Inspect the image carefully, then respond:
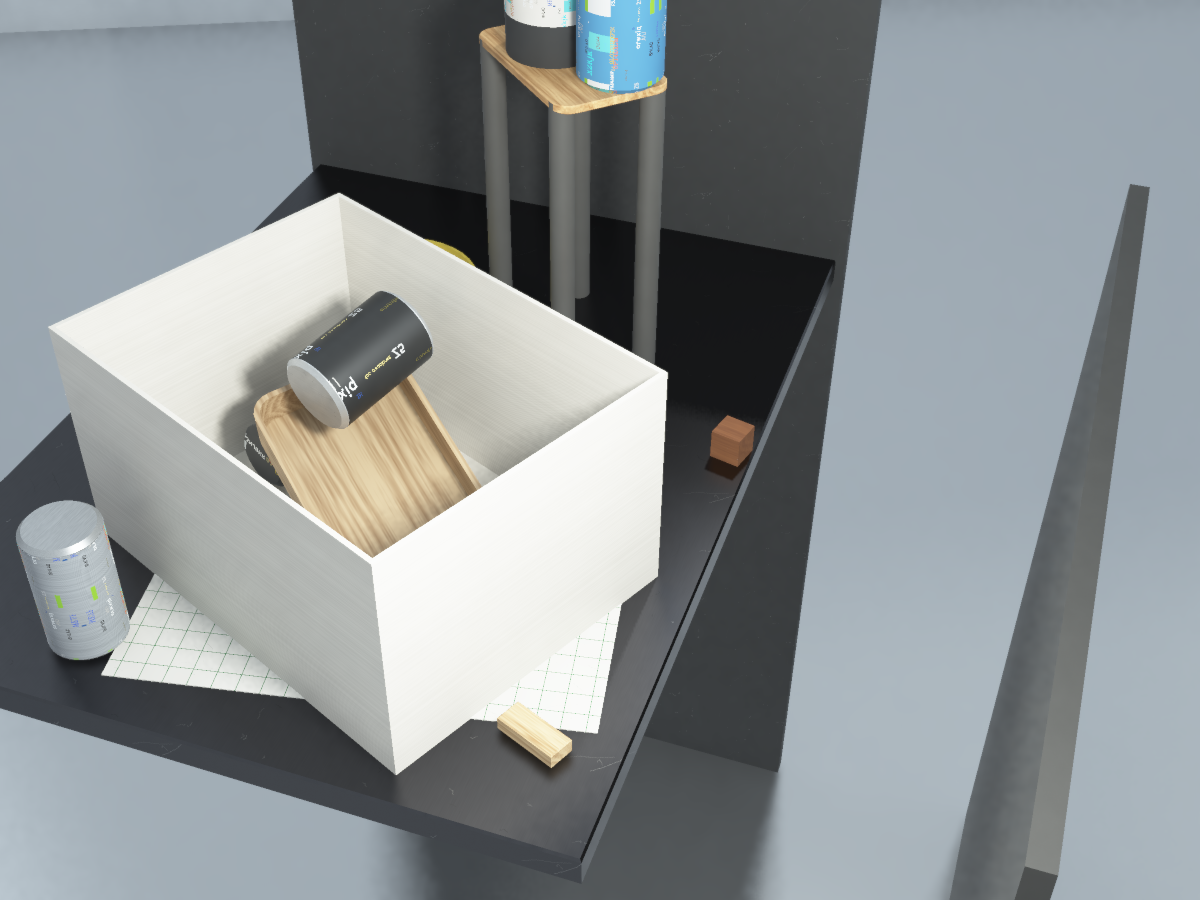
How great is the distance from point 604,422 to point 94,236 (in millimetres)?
2619

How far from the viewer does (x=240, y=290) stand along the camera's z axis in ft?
4.455

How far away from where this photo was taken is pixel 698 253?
5.702ft

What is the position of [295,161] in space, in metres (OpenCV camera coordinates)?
(-0.746, -0.707, 3.740)

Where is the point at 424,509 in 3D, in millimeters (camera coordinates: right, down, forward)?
(-152, 52, 1323)

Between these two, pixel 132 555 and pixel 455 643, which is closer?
pixel 455 643

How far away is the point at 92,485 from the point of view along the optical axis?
4.365 feet

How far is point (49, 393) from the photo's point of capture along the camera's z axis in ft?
9.863

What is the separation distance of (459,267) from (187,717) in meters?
0.435

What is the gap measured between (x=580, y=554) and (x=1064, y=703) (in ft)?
1.270

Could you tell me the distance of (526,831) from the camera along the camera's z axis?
1.119m

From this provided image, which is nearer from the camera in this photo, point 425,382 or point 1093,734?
point 425,382

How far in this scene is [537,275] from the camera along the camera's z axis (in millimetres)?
1699

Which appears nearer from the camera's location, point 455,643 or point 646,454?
point 455,643

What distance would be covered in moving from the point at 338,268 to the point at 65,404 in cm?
173.9

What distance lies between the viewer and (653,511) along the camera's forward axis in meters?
1.272

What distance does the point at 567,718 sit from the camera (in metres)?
1.202
